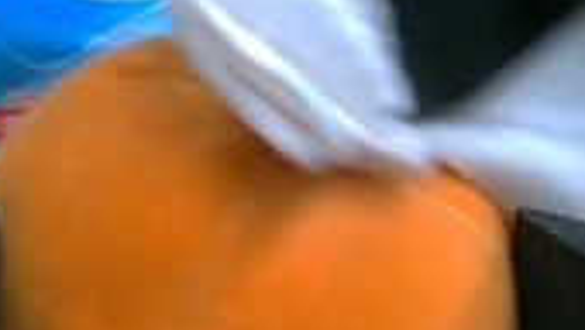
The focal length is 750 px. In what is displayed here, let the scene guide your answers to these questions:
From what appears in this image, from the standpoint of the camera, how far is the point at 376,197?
0.315 ft

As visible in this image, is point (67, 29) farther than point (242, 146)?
Yes

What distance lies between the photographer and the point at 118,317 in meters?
0.078

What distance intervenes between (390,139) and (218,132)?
0.80 inches

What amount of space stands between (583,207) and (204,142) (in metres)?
0.049

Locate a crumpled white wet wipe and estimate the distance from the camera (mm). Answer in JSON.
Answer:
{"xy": [335, 53], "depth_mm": 82}

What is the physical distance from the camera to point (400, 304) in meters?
0.079

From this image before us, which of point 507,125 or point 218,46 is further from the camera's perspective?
point 507,125

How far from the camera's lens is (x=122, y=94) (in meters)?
0.087

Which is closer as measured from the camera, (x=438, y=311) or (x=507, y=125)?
(x=438, y=311)

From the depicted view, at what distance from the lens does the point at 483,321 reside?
85mm

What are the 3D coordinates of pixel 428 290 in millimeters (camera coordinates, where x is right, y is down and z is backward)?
(14, 13, -81)

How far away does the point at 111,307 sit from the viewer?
3.09 inches

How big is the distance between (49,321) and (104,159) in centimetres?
1.9

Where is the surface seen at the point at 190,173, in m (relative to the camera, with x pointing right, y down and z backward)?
(-0.011, 0.001, -0.081)

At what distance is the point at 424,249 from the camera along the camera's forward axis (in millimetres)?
84

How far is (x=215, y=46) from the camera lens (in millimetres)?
80
